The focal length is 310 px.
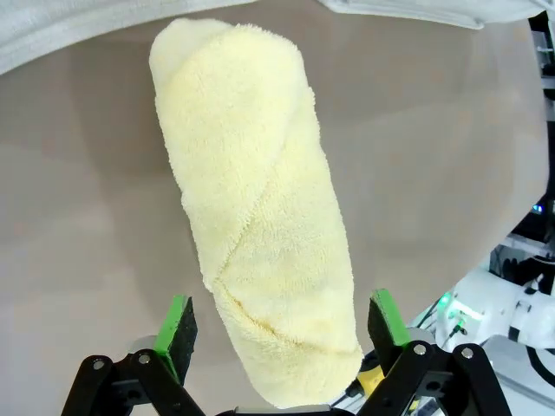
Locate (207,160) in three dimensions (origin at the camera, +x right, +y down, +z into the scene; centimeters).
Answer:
(-2.9, -2.3, 13.2)

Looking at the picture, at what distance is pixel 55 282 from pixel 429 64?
0.363m

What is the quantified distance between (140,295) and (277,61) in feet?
0.513

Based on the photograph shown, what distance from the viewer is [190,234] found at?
0.191m

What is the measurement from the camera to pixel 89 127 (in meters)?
0.154

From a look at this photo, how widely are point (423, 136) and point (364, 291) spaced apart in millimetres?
156

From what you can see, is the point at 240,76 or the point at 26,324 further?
the point at 26,324

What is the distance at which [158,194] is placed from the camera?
179 millimetres

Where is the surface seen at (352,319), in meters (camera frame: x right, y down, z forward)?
(0.045, 0.063, 0.175)

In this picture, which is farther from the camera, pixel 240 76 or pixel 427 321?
pixel 427 321

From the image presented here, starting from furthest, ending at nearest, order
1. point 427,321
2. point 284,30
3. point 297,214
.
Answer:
point 427,321, point 284,30, point 297,214

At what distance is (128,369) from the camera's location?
0.091m

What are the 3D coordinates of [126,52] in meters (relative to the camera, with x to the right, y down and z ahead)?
(-0.088, -0.095, 0.154)

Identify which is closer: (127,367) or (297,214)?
(127,367)

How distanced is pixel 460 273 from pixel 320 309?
0.933ft

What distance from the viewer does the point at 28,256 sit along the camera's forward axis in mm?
146

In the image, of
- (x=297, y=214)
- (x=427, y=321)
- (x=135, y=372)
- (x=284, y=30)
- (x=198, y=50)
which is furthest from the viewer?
(x=427, y=321)

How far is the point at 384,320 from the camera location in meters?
0.115

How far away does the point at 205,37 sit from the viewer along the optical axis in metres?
0.115

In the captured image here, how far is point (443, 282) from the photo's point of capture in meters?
0.330

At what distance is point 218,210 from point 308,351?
0.089 metres

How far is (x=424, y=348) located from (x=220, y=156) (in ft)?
0.356

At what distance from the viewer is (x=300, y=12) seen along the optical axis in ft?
0.649
